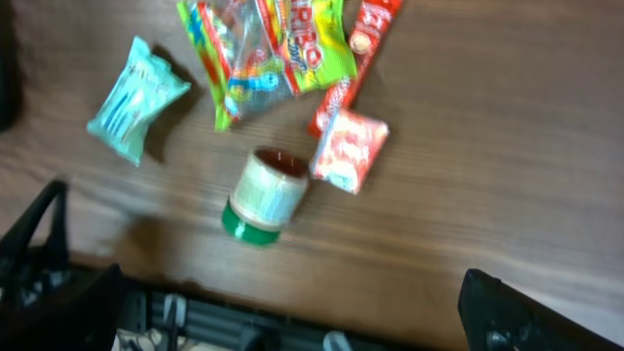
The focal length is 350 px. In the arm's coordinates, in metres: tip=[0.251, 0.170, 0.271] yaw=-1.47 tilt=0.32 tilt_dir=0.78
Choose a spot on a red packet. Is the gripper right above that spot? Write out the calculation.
Red packet: pixel (355, 135)
Where the gripper would land: (346, 145)
Gap right in the picture ~ 0.008 m
Gap up in the picture ~ 0.010 m
Picture right, in the arm's axes = (cos(yaw), sin(yaw)) = (cos(-1.47), sin(-1.47)) = (0.101, -0.995)
Picture up, in the arm's axes = (-sin(yaw), cos(yaw)) = (0.995, 0.101)
Move = gap right * picture right + gap up * picture up = 0.008 * (0.101, -0.995) + 0.010 * (0.995, 0.101) = (0.011, -0.007) m
Goal = tip + move = (0.251, 0.170) + (0.011, -0.007) = (0.262, 0.163) m
Distance to move = sqrt(0.011**2 + (-0.007)**2) = 0.013 m
Lined up (within 0.02 m)? 0.013 < 0.02, so yes
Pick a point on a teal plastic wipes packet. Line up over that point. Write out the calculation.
Teal plastic wipes packet: pixel (147, 88)
Where the gripper would land: (346, 145)
Gap right in the picture ~ -0.211 m
Gap up in the picture ~ 0.054 m
Picture right, in the arm's axes = (cos(yaw), sin(yaw)) = (cos(-1.47), sin(-1.47)) = (0.101, -0.995)
Picture up, in the arm's axes = (-sin(yaw), cos(yaw)) = (0.995, 0.101)
Move = gap right * picture right + gap up * picture up = -0.211 * (0.101, -0.995) + 0.054 * (0.995, 0.101) = (0.032, 0.215) m
Goal = tip + move = (0.251, 0.170) + (0.032, 0.215) = (0.283, 0.385) m
Distance to move = sqrt(0.032**2 + 0.215**2) = 0.217 m
Lined up before the move (within 0.02 m)? 0.217 >= 0.02, so no
